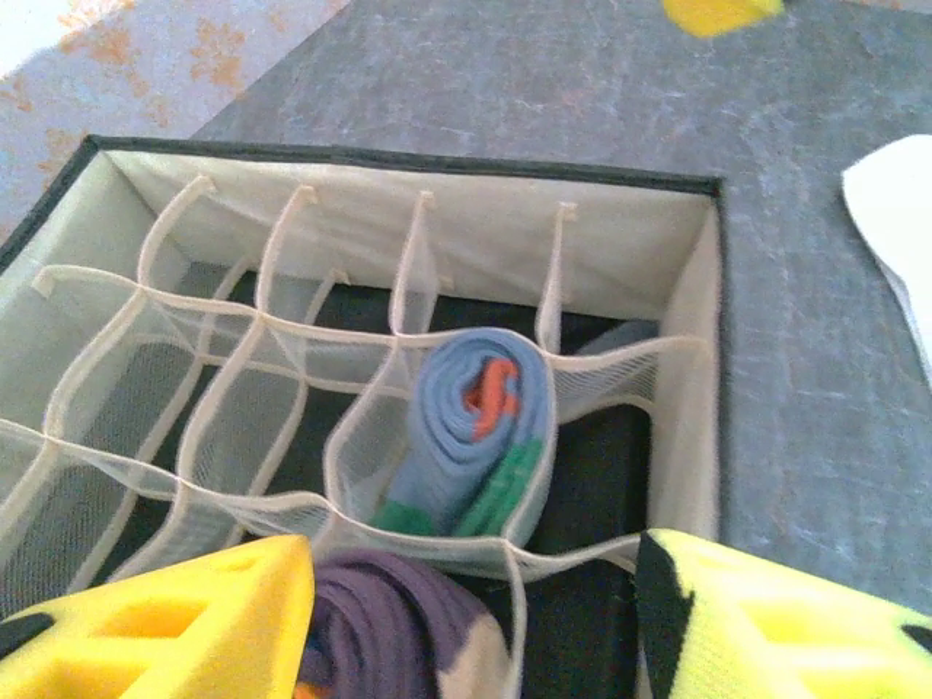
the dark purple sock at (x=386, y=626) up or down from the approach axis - Down.
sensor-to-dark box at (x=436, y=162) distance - 267 mm.
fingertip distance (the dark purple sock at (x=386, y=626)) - 97 mm.
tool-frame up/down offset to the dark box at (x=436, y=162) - 35 mm up.
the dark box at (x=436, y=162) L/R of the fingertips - Left.
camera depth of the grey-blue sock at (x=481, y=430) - 202 mm.
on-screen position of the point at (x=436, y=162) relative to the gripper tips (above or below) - Above.
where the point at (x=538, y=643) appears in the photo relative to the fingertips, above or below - Below.
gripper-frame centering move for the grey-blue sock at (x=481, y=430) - 5 mm to the right, 41 mm down.
